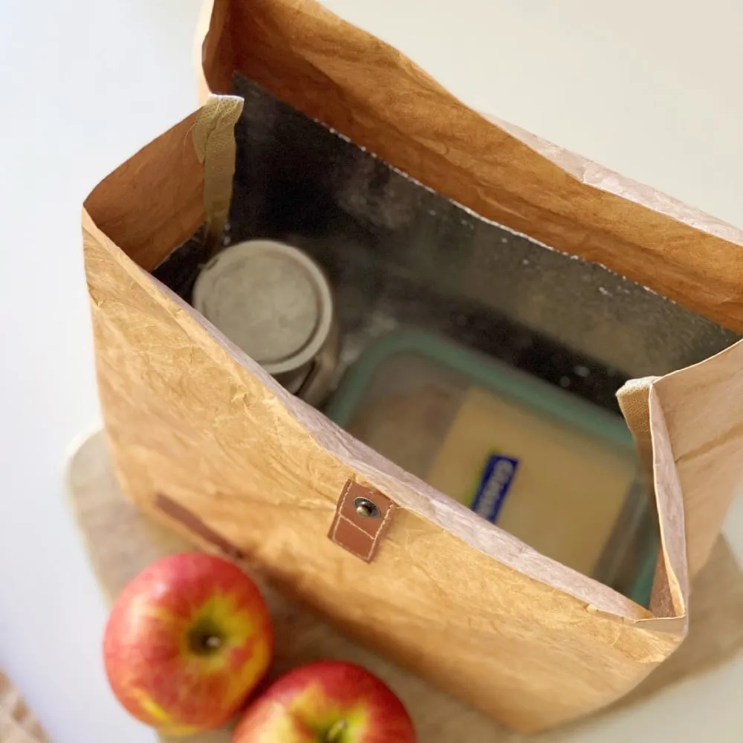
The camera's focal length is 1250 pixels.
As seen in the photo, which lies farther from the camera: the point at column 538, row 565 or the teal container lid @ column 501, row 386? The teal container lid @ column 501, row 386.
As seen in the photo, which lies farther from the camera: the brown leather tab @ column 361, row 520 or the blue label on container @ column 494, row 486? The blue label on container.
As seen in the photo, which lies farther from the camera: the apple @ column 188, row 643 or the point at column 634, row 59? The point at column 634, row 59.
For this image, determine the depth of the clear plastic container @ column 507, row 452. Report lengths in cm. 63.3 cm.
